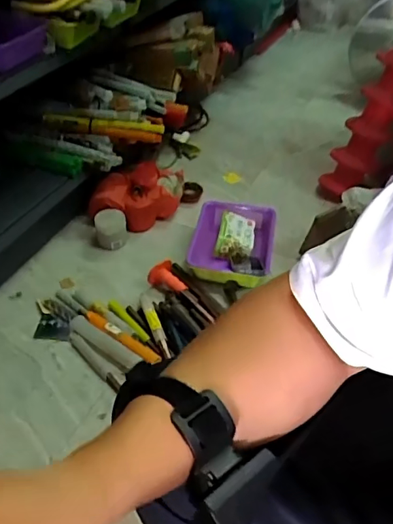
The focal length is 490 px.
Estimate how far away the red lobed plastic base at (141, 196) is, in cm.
151.0
